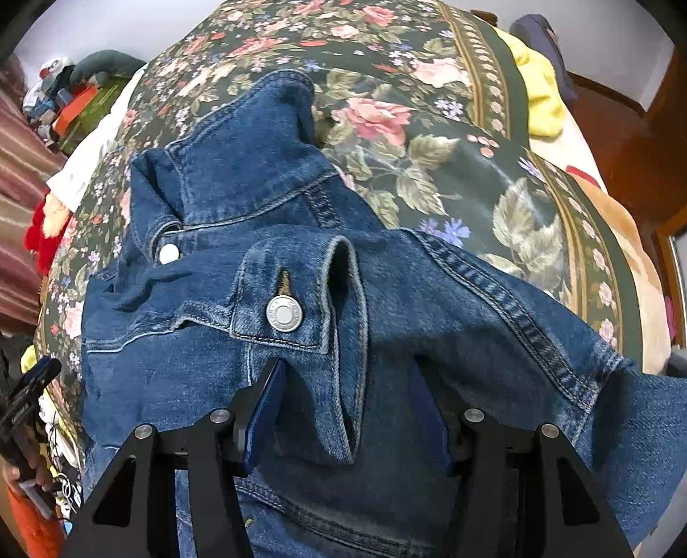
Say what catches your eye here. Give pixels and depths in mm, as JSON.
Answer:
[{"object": "buttoned cuff", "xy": [284, 314], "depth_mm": 114}, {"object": "jacket", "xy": [252, 212], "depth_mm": 149}]

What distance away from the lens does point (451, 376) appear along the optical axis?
10.1 cm

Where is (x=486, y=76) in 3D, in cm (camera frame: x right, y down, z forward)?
(13.7, -19.8, 18.5)

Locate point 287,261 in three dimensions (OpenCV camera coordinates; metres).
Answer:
(-0.024, -0.008, 0.117)

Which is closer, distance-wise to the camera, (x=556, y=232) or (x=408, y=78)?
(x=556, y=232)

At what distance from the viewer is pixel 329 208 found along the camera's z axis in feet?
0.452

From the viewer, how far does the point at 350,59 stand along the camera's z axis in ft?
0.637

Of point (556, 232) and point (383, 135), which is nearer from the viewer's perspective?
point (556, 232)

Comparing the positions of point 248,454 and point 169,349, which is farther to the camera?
point 169,349

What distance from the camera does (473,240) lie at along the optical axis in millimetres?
125

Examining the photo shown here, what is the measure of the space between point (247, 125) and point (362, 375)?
0.149m

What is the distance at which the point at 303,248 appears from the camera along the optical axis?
11.6 cm

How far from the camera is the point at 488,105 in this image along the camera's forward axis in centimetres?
18.7

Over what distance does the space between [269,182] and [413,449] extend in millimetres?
150

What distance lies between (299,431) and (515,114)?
300 mm

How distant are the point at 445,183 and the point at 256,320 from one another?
0.119m

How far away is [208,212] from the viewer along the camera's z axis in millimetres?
164

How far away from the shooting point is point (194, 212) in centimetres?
16.9
